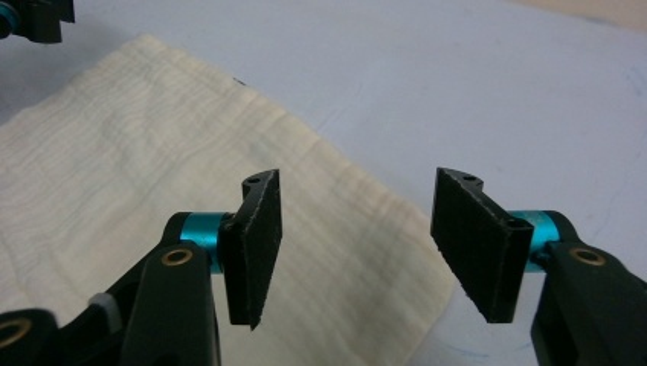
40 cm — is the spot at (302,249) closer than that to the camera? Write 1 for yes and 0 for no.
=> 1
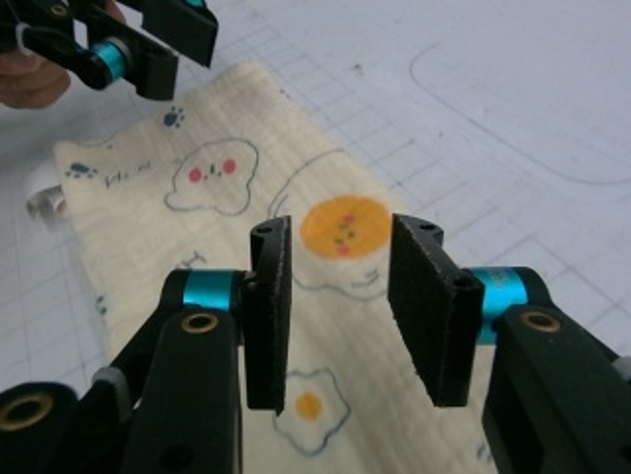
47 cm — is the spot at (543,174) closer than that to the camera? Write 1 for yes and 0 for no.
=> 1
